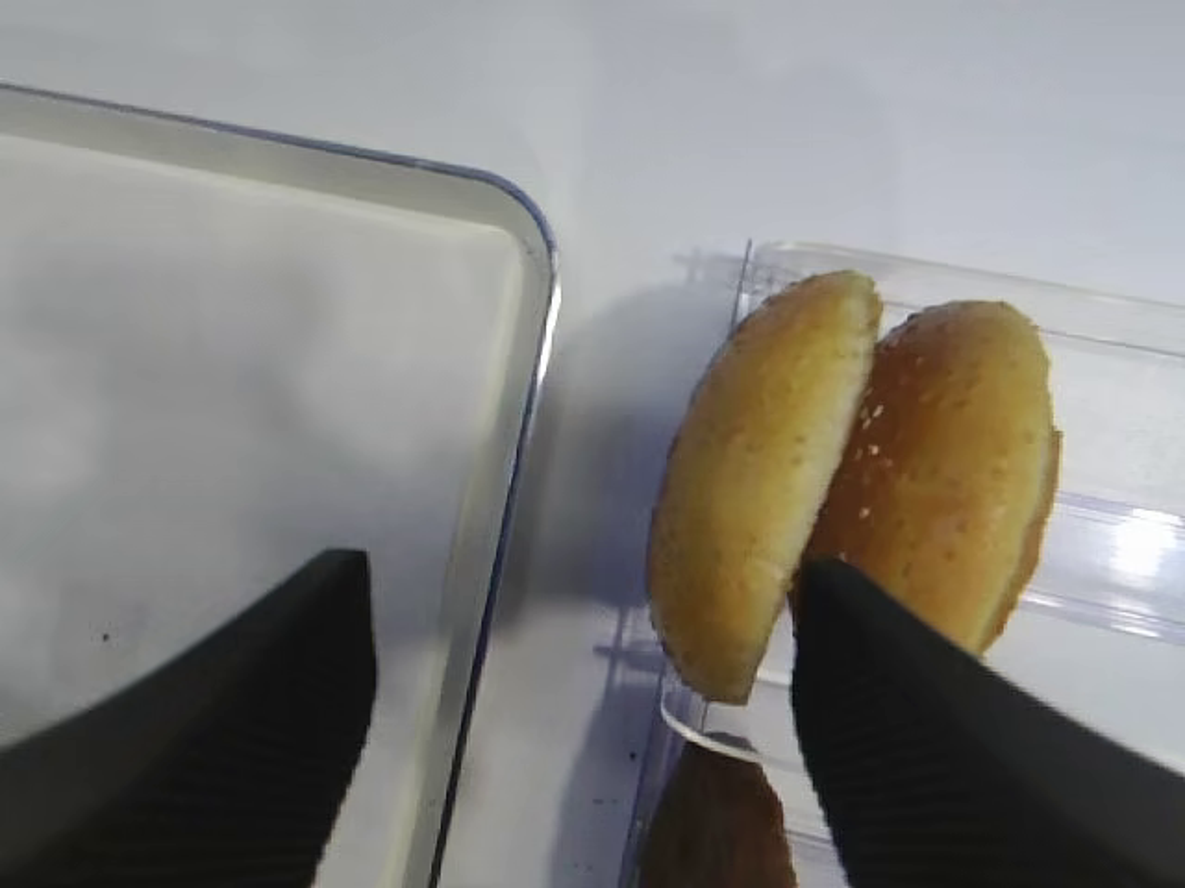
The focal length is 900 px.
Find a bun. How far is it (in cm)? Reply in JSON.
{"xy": [760, 443], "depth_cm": 15.8}
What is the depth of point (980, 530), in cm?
16.1
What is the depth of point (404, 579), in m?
0.28
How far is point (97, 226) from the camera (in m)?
0.30
